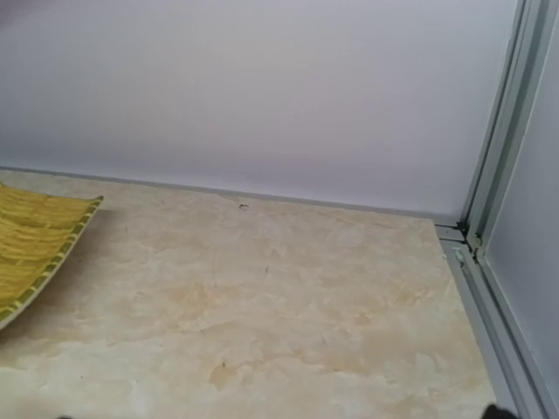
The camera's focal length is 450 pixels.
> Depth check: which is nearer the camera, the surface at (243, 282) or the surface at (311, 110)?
surface at (243, 282)
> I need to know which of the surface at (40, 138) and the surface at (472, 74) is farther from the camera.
surface at (40, 138)
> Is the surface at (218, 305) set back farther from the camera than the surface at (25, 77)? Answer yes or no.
no
